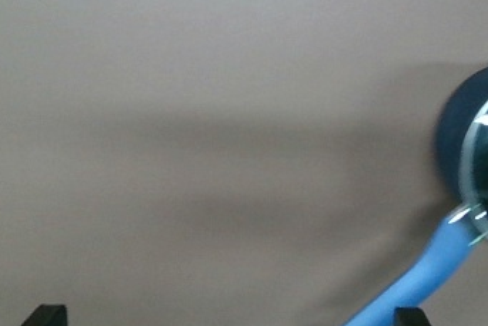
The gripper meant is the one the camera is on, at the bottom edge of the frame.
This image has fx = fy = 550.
Query: Determine whether the pot at x=455, y=134 is within 10 cm of the end-effector fingertips. (Y/N)
Result: N
